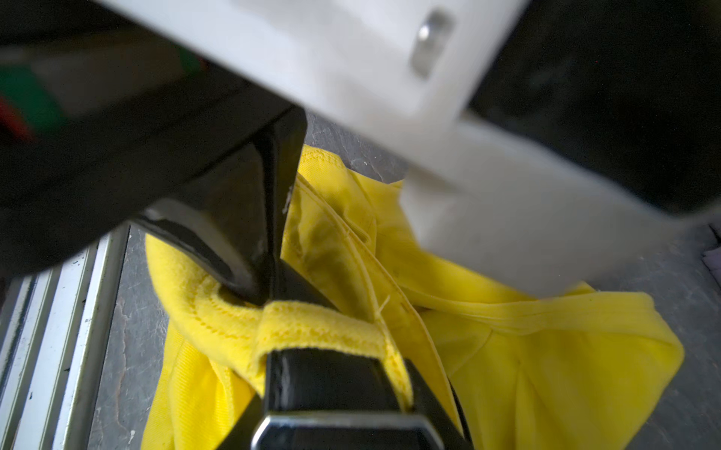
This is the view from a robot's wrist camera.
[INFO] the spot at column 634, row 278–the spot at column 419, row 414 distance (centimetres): 33.5
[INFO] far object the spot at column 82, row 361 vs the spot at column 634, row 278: spot at column 634, row 278
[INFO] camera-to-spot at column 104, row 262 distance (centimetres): 25.0
